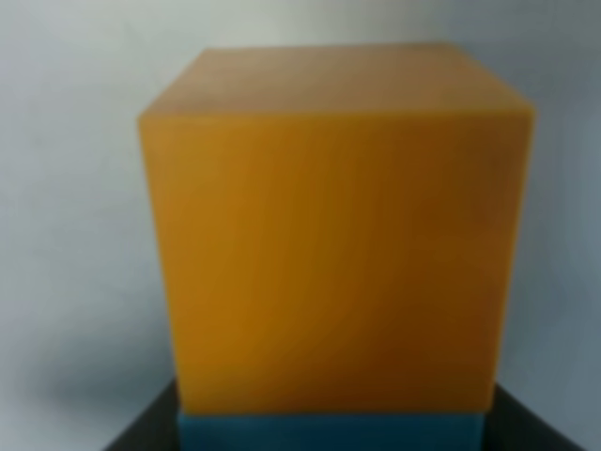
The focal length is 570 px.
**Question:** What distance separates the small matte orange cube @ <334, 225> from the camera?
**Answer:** Around 75 millimeters.

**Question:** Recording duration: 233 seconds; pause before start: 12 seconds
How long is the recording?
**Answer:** 233 seconds

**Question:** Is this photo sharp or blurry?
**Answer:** Blurry

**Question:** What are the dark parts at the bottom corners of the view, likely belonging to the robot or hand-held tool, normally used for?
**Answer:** Gripping and holding objects

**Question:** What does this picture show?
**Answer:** A close-up of an orange cube with a blue block at its lower edge, above a pale grey surface, with dark gripper parts at the bottom corners.

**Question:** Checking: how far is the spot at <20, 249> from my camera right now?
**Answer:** Around 113 millimeters.

